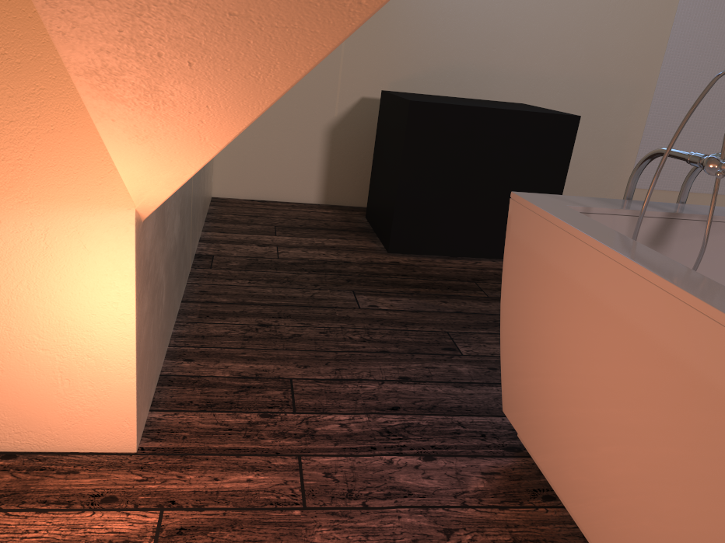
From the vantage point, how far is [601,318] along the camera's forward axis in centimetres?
129

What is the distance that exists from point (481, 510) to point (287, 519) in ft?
1.47

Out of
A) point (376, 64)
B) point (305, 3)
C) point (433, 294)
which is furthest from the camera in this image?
point (376, 64)

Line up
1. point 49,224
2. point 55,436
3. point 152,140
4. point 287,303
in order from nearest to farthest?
point 152,140 < point 49,224 < point 55,436 < point 287,303

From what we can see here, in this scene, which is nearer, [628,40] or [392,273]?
[392,273]

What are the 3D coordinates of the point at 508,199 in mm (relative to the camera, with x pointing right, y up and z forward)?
(747, 370, 3549)

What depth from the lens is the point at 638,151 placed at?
4748 mm

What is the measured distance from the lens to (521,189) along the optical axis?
3.54 meters

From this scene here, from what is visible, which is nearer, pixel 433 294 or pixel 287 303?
pixel 287 303

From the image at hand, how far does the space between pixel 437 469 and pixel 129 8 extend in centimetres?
133

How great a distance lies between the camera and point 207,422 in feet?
5.91

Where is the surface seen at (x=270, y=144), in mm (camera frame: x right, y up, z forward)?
(-584, 802, 4381)

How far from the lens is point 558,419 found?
58.2 inches

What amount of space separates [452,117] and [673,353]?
2452 millimetres

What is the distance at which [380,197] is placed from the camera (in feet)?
12.7

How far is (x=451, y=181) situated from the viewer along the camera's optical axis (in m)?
3.47

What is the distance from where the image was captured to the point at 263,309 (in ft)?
8.59

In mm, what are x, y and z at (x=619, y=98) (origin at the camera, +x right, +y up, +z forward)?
(1700, 1146, 4608)

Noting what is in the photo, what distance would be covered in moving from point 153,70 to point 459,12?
381cm

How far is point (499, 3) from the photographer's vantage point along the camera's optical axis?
170 inches

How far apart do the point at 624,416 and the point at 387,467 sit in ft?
2.19

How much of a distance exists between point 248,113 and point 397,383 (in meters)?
1.34

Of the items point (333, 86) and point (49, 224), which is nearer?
point (49, 224)
